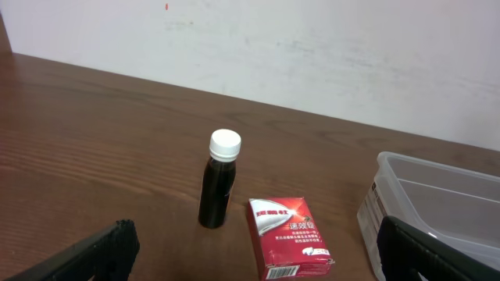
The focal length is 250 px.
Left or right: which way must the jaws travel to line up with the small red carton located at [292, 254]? right
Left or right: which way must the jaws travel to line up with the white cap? left
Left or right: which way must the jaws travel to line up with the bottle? left
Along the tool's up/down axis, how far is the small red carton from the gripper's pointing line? down by 133 millimeters
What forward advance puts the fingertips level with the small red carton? 100 millimeters
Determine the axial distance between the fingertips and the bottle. 139 millimeters
